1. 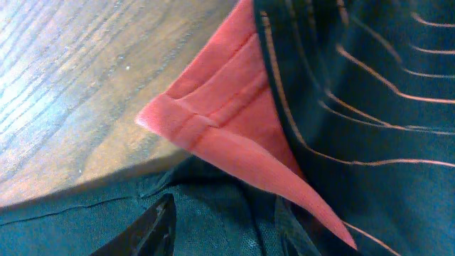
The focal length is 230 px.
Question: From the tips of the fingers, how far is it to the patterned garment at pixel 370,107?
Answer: Roughly 6.9 centimeters

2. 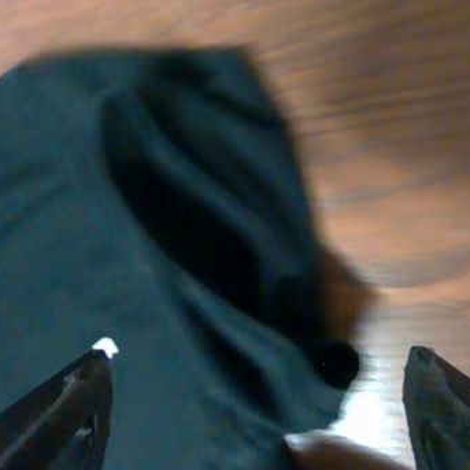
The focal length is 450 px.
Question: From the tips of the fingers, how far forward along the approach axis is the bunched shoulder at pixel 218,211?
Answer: Roughly 10.2 centimeters

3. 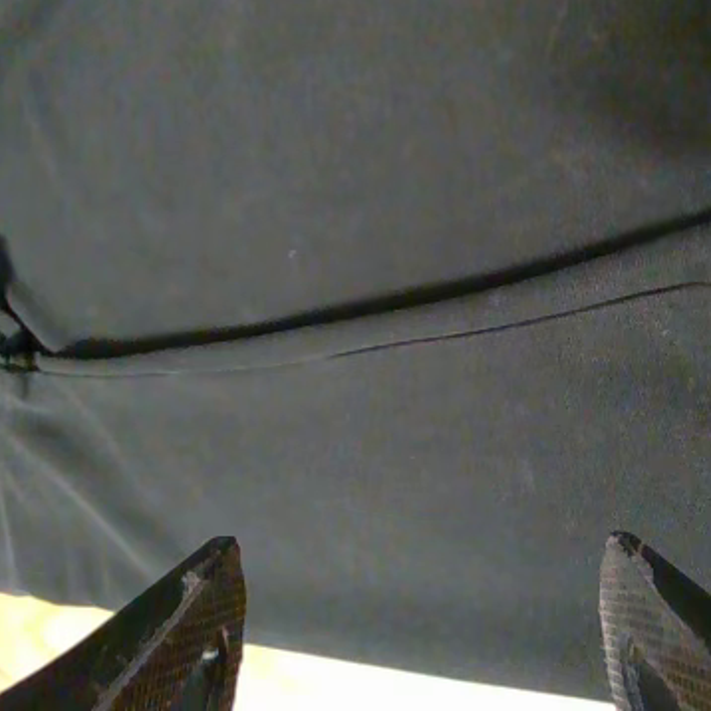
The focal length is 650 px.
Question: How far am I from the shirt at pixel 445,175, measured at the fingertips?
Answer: Roughly 14.0 centimeters

